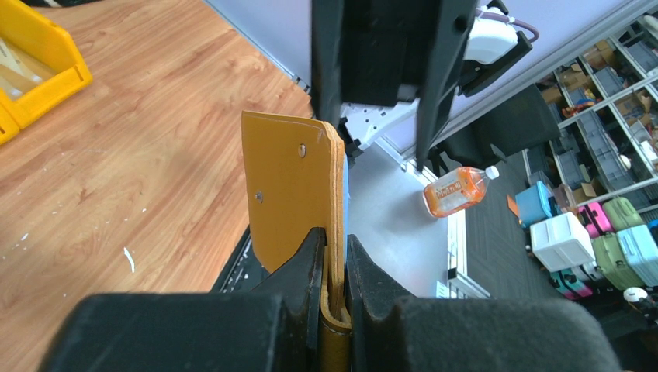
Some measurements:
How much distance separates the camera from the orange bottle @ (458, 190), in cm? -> Looks like 86.4 cm.
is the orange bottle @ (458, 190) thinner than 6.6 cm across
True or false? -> False
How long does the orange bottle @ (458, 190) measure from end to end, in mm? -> 201 mm end to end.
